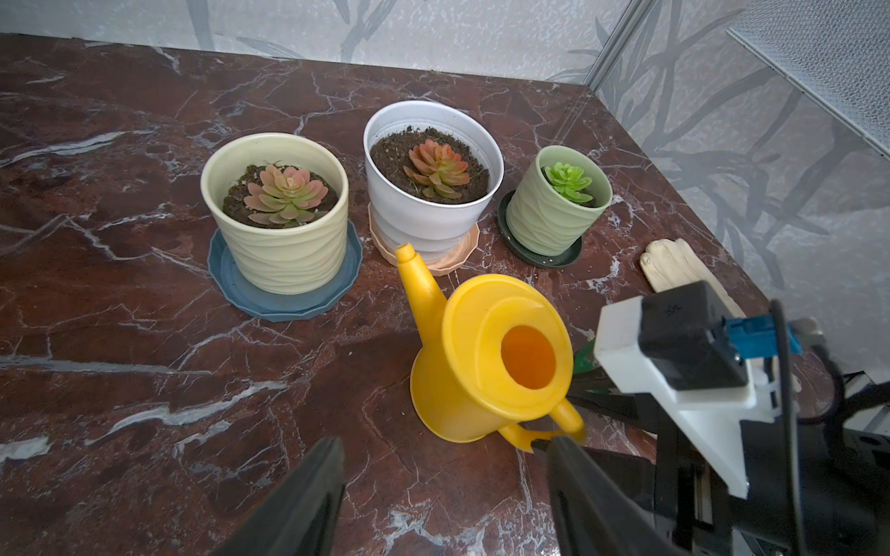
(1) Is the succulent at (568, 182) less than 70 cm from the gripper's fingertips? Reply YES or NO.
Solution: YES.
(2) In this image, how far are the gripper's fingertips from the yellow watering can at (482, 375)?
Solution: 9.5 cm.
